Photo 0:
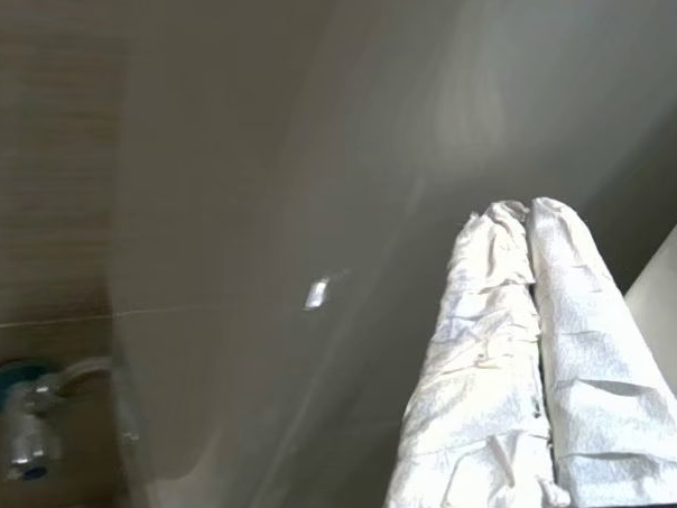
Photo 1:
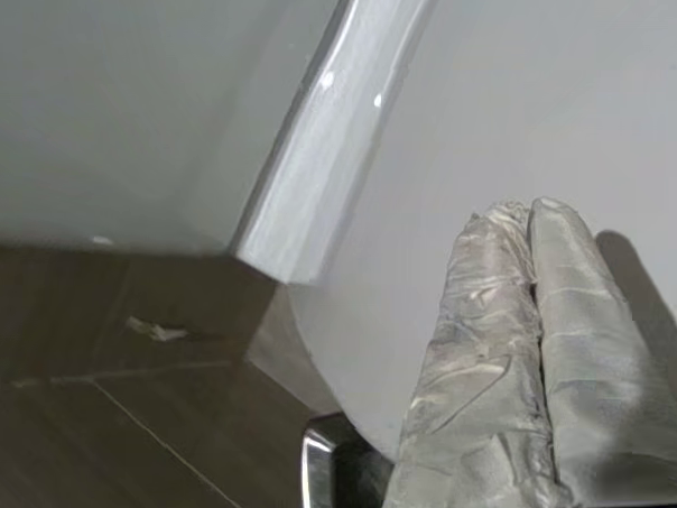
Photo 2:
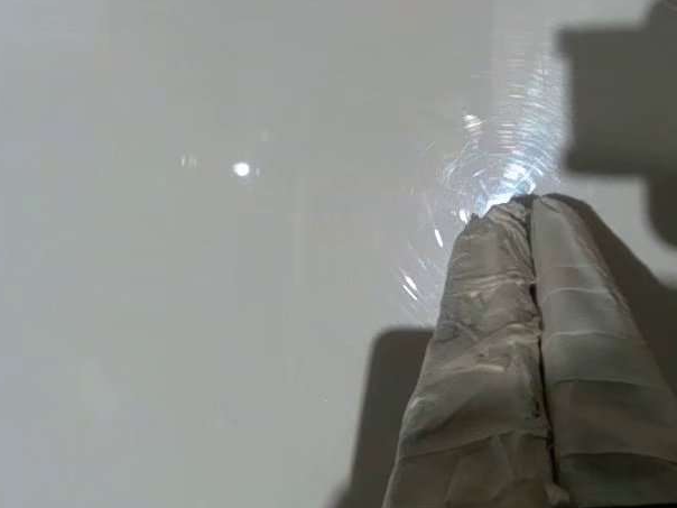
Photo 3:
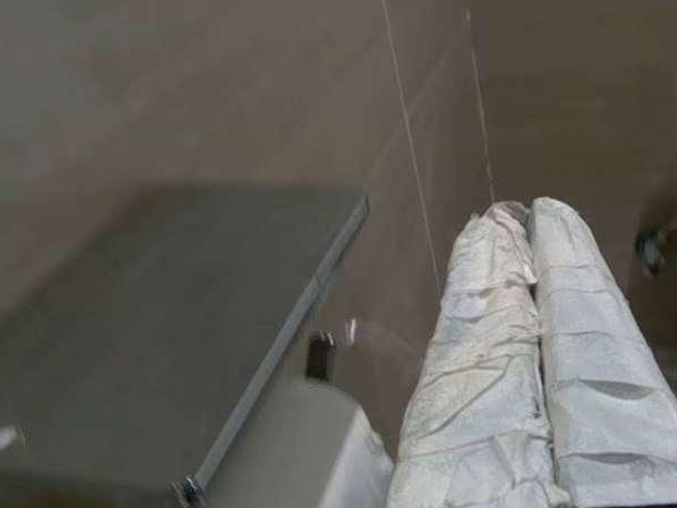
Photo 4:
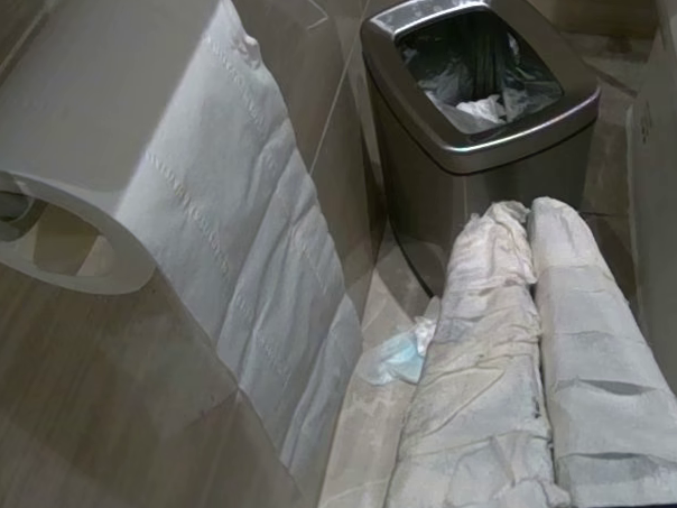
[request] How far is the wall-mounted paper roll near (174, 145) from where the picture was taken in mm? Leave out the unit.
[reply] 246
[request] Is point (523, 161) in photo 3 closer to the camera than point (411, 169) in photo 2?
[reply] no
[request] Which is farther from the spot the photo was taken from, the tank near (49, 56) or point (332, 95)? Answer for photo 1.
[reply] point (332, 95)
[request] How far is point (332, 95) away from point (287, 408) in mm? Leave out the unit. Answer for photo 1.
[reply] 595
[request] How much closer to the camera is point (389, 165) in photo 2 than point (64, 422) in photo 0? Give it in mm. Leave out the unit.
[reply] 410
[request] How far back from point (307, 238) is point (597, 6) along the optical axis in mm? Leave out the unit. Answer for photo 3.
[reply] 613
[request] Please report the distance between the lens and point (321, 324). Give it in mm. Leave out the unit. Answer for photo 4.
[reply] 383
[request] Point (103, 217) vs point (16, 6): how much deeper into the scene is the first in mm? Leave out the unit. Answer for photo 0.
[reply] 99
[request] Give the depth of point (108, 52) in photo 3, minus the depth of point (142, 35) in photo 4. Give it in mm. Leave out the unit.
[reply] 70
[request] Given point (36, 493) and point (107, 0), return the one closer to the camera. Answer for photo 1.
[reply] point (107, 0)
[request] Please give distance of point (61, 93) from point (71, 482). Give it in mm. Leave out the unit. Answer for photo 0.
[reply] 388
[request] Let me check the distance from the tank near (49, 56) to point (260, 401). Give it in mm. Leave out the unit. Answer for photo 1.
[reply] 702
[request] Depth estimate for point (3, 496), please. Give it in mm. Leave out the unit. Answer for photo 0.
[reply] 629
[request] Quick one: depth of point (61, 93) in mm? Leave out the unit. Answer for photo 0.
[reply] 382
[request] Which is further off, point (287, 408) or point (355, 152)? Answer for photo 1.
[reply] point (287, 408)
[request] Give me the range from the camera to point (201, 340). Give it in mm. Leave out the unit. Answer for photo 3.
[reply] 239
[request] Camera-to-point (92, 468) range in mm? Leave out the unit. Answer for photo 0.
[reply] 637
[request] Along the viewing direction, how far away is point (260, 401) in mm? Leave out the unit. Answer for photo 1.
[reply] 1026
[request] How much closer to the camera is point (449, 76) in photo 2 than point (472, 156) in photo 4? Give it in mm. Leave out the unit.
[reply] 490
